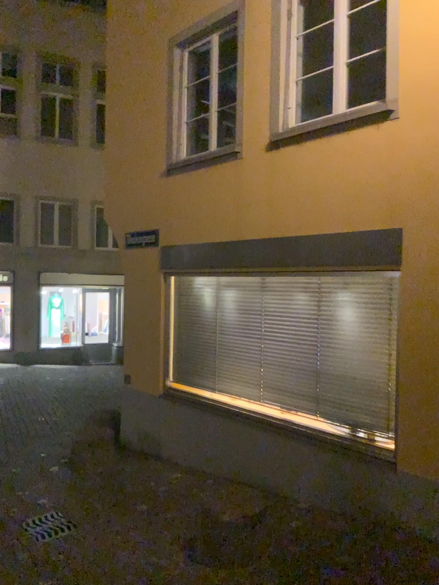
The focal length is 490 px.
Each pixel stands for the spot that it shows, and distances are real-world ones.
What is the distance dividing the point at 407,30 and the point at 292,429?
3446 millimetres

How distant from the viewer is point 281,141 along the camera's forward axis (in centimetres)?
460

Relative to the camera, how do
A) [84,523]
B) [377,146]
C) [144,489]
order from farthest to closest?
[144,489], [84,523], [377,146]

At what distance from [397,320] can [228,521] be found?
6.35ft

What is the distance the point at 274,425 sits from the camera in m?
4.73

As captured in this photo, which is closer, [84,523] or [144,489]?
[84,523]

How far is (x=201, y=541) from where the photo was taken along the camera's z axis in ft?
12.1

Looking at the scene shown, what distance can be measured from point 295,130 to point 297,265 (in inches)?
48.5

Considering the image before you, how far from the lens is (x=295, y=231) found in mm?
4492

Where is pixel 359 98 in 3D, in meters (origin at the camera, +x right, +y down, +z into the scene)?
(1.18, -1.58, 4.12)

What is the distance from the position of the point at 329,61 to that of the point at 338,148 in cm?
94

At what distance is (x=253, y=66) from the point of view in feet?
16.1

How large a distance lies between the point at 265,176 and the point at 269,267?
889mm

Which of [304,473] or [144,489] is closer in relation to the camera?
[304,473]

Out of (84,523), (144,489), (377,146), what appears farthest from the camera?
(144,489)

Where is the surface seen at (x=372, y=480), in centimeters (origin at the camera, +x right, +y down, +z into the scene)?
(123, 155, 391)

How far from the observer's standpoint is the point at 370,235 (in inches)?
154

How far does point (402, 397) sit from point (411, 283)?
0.87m

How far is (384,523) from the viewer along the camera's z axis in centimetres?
376

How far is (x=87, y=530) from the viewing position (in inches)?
157

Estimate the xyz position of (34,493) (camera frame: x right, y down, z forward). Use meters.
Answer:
(-1.79, 2.01, 4.75)

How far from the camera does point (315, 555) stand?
3.43m

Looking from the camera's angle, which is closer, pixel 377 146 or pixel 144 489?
pixel 377 146
